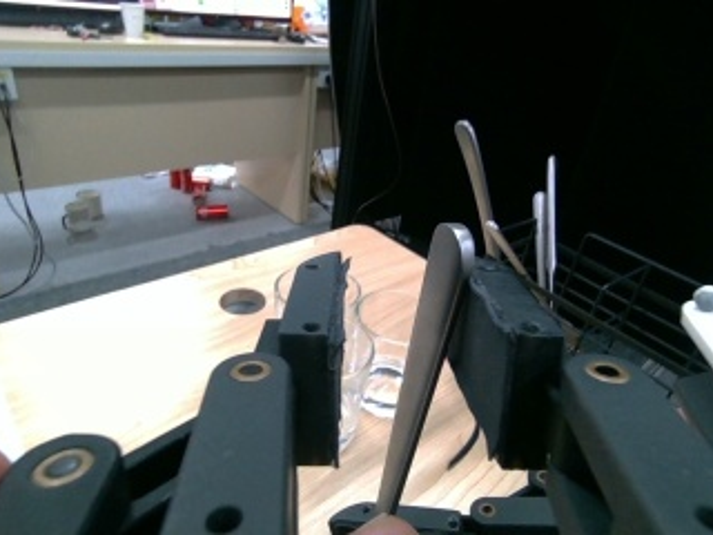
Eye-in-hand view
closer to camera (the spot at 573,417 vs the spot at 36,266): spot at 573,417
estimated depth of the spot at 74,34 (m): 1.43
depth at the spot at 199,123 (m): 1.68
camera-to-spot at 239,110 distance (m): 1.76
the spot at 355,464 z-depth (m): 0.36
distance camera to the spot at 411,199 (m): 1.68
